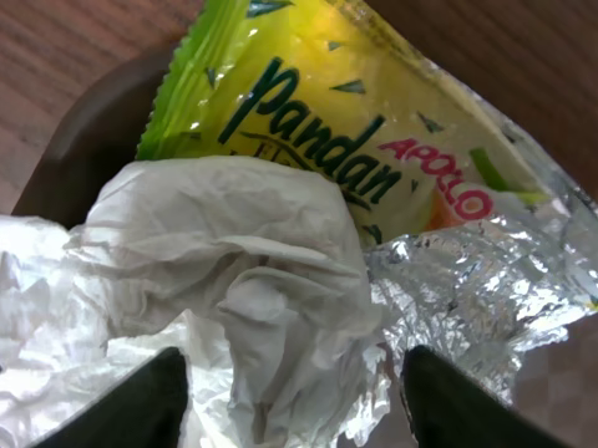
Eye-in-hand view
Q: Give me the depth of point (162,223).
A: around 7.9 centimetres
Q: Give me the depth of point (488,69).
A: around 11.6 centimetres
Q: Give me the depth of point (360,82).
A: around 8.0 centimetres
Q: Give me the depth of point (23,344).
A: around 8.6 centimetres
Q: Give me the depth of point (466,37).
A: around 11.3 centimetres
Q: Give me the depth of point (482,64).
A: around 11.5 centimetres
